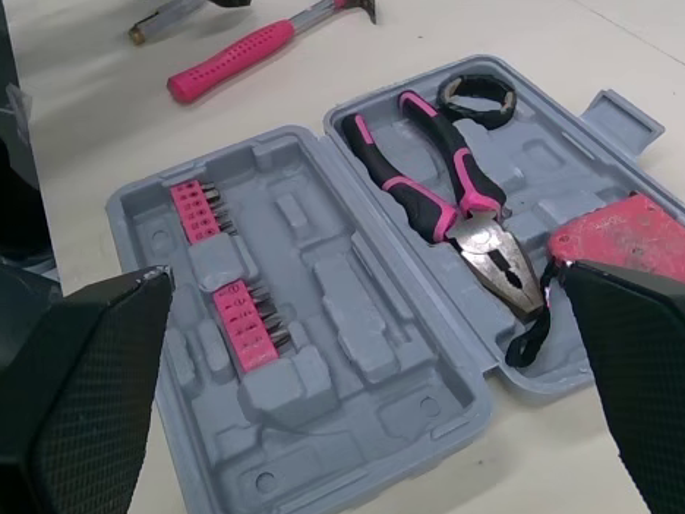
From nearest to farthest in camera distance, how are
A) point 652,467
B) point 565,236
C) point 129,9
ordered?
point 652,467 → point 565,236 → point 129,9

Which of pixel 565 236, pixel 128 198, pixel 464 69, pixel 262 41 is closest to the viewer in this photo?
pixel 565 236

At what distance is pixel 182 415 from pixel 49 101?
0.287m

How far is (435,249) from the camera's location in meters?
0.271

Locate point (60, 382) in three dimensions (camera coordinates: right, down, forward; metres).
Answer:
(-0.031, 0.014, 0.061)

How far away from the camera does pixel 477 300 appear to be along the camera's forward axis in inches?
9.92

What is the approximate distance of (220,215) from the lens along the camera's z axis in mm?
297

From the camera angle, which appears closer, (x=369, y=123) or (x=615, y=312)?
(x=615, y=312)

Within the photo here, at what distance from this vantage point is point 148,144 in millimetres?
360

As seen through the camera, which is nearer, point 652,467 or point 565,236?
point 652,467

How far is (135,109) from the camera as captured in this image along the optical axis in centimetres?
38.5

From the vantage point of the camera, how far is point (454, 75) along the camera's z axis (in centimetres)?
35.0

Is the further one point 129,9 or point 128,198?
point 129,9

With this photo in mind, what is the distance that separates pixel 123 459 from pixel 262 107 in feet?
1.064

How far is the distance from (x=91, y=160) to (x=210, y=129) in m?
0.078

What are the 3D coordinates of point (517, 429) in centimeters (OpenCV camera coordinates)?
(6.8, 6.8, 23.3)

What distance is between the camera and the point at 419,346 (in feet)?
0.806

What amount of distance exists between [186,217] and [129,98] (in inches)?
6.00

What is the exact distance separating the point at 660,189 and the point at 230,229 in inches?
8.16

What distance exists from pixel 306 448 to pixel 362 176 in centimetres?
14.2

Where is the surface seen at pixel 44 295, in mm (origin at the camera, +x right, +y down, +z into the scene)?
(-238, 30, 445)

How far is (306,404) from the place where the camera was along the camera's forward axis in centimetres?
23.0

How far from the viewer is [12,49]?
451 mm
